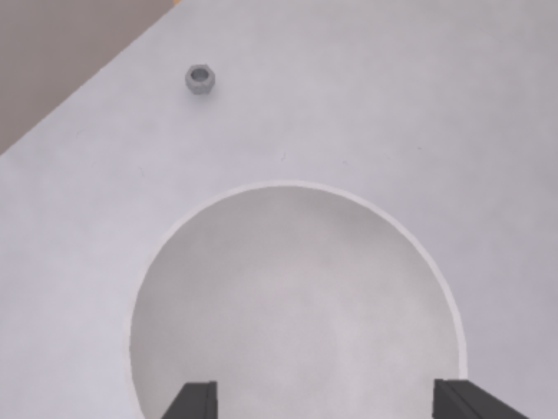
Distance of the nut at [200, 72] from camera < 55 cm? yes
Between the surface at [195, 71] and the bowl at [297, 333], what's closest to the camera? the bowl at [297, 333]
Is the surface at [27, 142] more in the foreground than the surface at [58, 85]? yes
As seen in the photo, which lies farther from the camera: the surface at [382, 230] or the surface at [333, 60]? the surface at [333, 60]
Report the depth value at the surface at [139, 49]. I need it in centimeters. 28.0 cm
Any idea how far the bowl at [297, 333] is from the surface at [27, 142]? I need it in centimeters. 18.8 cm
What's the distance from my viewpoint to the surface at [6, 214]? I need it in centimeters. 22.6 cm
